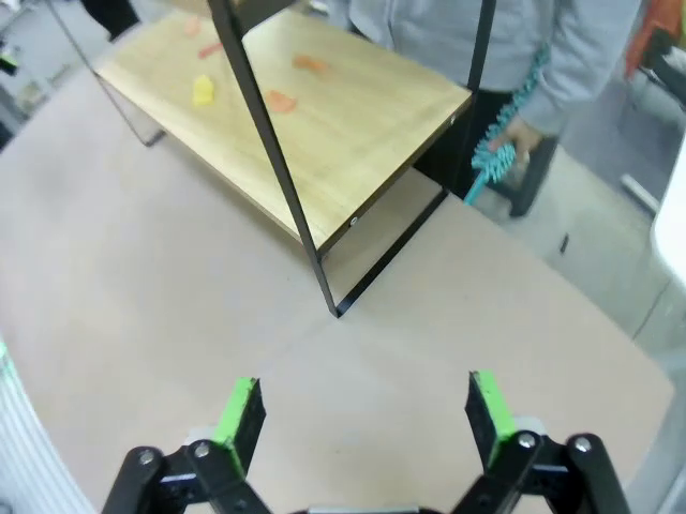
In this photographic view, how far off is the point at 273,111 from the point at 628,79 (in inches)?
94.18

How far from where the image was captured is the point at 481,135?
0.66m

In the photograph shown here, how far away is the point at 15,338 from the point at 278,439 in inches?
17.35

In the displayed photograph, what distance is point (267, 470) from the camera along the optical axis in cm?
35.4

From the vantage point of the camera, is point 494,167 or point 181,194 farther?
point 494,167

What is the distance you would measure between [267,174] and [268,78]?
113 mm

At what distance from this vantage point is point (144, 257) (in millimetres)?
456

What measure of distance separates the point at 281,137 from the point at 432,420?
302mm

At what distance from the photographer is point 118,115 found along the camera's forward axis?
0.57 meters

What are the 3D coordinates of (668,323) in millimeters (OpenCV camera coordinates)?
(1291, 231, 1123)

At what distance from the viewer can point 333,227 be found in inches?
10.46

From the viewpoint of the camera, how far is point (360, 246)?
436 mm

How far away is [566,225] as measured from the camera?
53.13 inches

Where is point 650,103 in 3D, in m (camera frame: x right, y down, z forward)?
(1.781, -0.938, 1.572)

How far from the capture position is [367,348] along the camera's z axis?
39.4 centimetres

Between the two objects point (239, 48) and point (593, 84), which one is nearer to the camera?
point (239, 48)

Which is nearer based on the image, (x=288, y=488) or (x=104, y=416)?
(x=288, y=488)

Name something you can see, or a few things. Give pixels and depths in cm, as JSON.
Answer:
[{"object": "small teal duster", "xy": [491, 160], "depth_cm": 66.5}]
